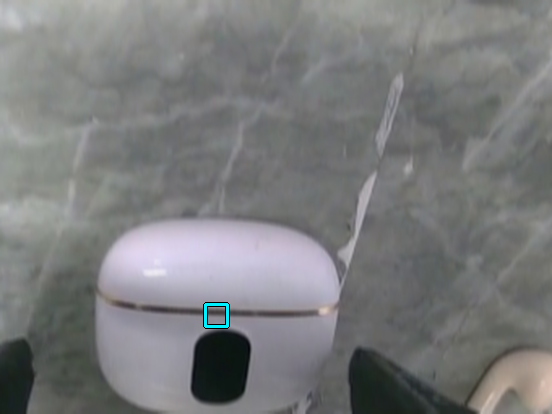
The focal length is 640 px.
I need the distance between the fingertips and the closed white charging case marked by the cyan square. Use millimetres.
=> 22 millimeters
